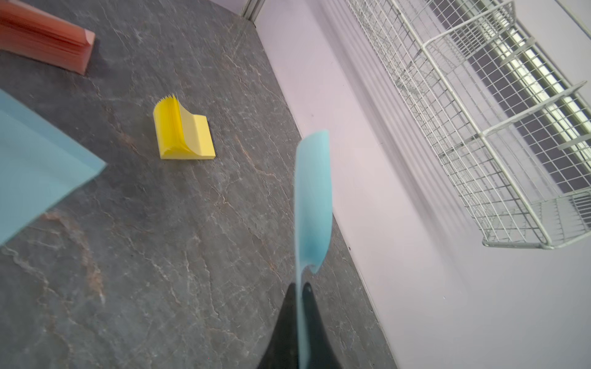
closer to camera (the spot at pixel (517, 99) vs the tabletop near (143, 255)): The tabletop near (143, 255).
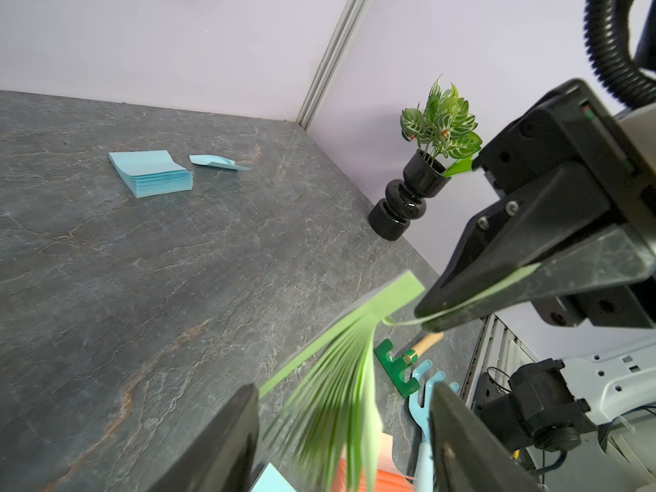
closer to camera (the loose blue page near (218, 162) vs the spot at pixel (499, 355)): The loose blue page near (218, 162).
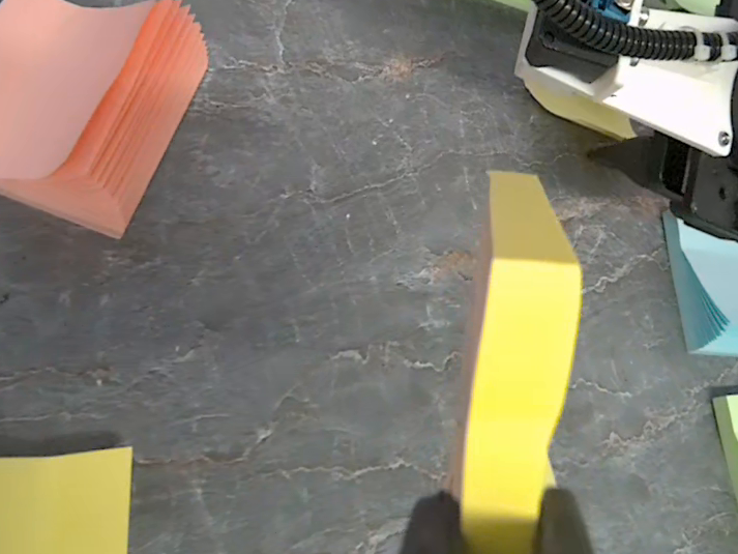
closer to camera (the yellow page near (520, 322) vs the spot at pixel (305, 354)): The yellow page near (520, 322).
